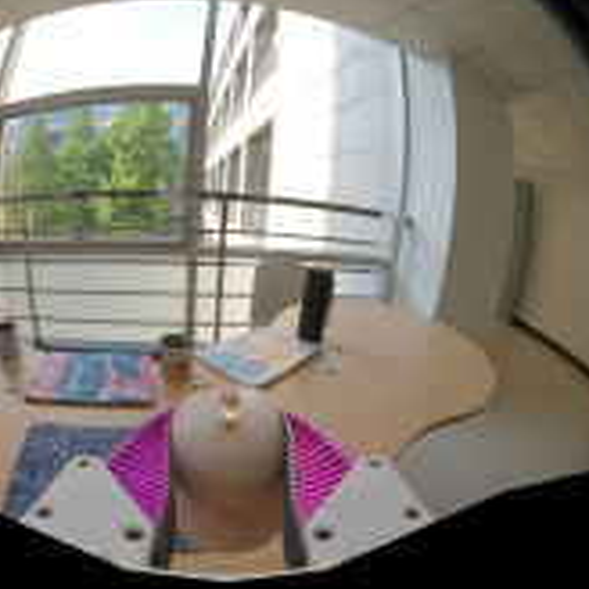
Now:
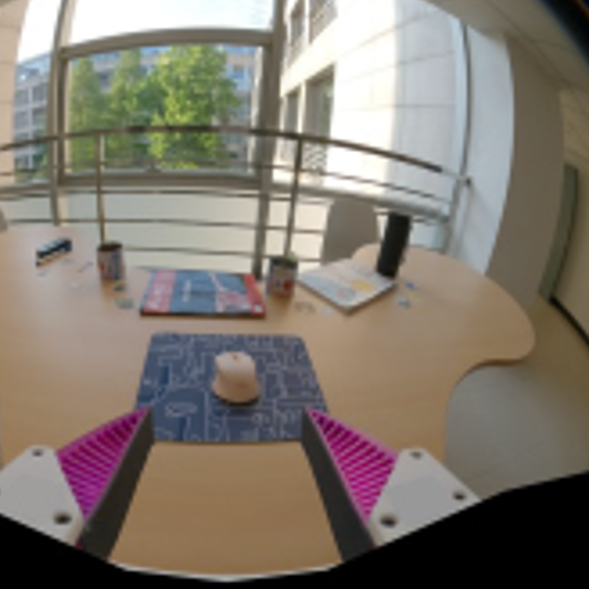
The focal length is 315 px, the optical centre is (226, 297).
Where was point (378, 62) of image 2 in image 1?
[312, 109]
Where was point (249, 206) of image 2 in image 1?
[177, 273]
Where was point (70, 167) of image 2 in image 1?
[2, 233]
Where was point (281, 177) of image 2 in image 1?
[208, 241]
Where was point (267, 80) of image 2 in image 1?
[193, 140]
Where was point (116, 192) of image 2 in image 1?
[45, 261]
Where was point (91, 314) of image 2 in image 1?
out of view
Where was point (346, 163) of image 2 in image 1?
[277, 220]
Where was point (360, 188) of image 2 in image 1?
[293, 245]
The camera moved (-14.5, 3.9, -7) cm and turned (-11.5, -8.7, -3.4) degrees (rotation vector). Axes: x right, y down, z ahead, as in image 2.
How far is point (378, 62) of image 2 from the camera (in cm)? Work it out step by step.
Match in image 1: (312, 109)
Lens distortion: too large to triangulate
Depth: about 177.9 cm
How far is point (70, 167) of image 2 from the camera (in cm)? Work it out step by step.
Match in image 1: (2, 233)
Lens distortion: too large to triangulate
Depth: about 200.6 cm
